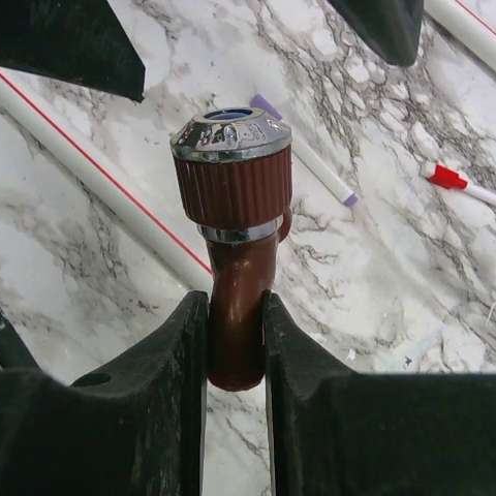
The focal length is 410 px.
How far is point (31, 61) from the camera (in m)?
0.106
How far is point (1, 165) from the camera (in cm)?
28.8
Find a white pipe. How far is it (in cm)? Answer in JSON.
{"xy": [32, 111], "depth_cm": 28.2}
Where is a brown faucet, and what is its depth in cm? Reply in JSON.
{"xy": [231, 152], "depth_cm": 11.1}
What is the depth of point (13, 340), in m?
0.260
